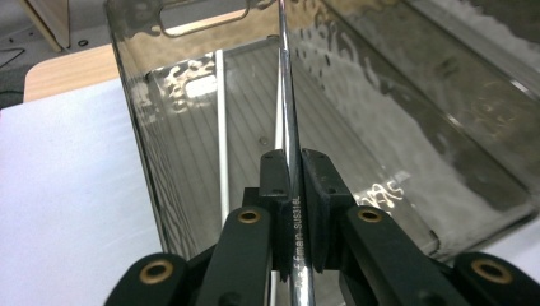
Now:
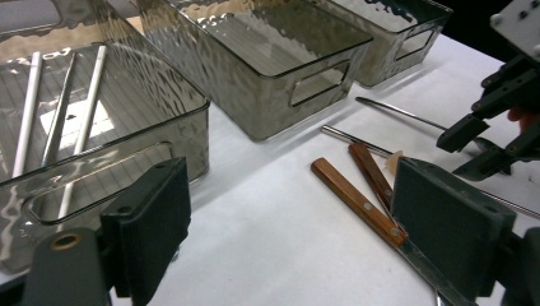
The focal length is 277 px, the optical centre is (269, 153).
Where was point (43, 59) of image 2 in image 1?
[224, 56]
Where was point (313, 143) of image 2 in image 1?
out of view
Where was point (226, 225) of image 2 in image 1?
out of view
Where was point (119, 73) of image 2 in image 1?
[304, 80]
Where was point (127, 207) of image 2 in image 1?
on the gripper
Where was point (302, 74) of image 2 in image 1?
out of view
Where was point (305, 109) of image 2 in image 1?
out of view
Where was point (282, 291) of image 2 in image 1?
out of view
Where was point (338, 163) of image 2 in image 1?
out of view
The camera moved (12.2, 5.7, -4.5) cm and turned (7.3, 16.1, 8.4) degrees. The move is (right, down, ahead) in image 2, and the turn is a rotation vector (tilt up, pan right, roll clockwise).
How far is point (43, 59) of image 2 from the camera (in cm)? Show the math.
Match in image 1: (224, 56)
Lens distortion: small
Corrected for the turn = (224, 56) rotated by (-7.3, -16.1, -8.4) degrees = (129, 101)
Parallax in x = 129 - 43 = 86 px
Pixels from centre = 129 - 269 = -140 px
Depth = (focal length · move right - pixels from centre · move ahead) / parallax = (277 · 12.2 - (-140) · (-4.5)) / 86 = (3379.4 - 630) / 86 = 2749.4 / 86 = 32.0 cm
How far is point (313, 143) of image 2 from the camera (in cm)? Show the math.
Match in image 1: out of view, so can't triangulate
Depth ≈ 28.4 cm
